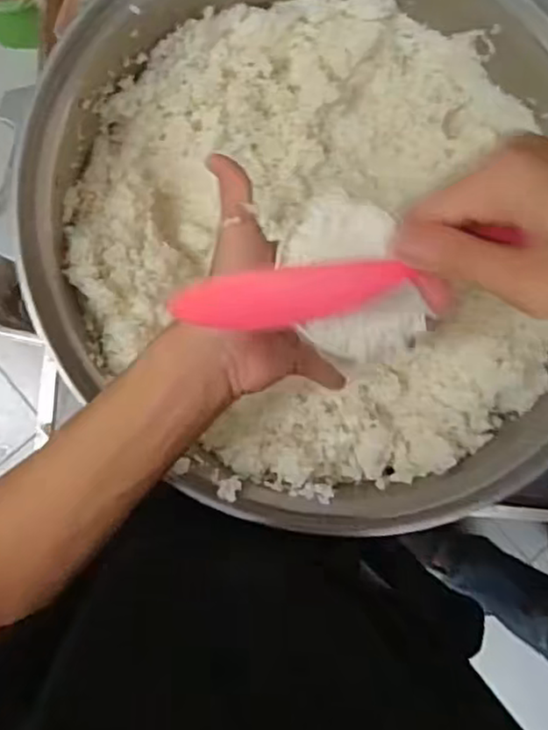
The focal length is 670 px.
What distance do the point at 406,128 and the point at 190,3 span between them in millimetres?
228

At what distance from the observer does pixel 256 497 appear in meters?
0.493

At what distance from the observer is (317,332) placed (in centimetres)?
36.8

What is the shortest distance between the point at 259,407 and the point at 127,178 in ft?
0.745

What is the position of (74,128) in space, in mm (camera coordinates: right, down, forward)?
(-160, -191, 500)

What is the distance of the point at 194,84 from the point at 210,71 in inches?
0.77

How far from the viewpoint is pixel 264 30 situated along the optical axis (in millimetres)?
573

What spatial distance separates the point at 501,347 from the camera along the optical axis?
54.3 centimetres

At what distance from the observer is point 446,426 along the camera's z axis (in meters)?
0.527

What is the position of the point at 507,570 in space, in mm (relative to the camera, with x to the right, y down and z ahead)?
(378, 325, 1206)

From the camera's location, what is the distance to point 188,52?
560 mm

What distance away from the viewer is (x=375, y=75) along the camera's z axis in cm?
60.4

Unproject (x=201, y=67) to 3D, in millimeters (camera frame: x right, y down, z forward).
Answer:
(-67, -272, 572)

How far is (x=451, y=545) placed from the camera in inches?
53.56

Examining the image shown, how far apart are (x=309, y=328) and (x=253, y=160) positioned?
293 millimetres

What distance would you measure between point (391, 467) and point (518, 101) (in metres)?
0.344

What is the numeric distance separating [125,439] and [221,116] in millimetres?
339

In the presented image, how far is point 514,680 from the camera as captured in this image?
151.5 centimetres
